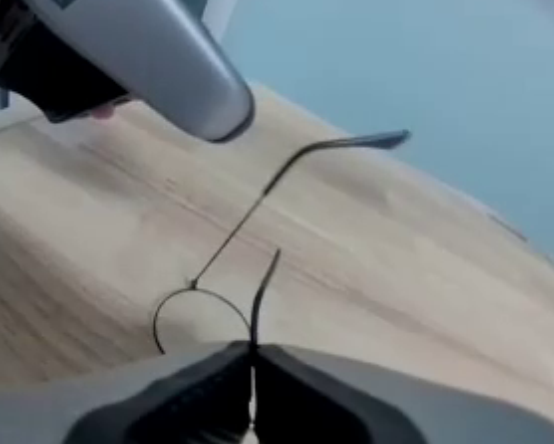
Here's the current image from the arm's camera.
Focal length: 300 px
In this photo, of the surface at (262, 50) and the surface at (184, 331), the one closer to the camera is the surface at (184, 331).
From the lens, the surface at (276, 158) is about 34.8 cm away.
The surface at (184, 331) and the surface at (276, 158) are 24.3 cm apart.
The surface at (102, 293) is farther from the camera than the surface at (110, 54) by 7.5 cm.
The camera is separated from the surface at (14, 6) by 7.6 cm.
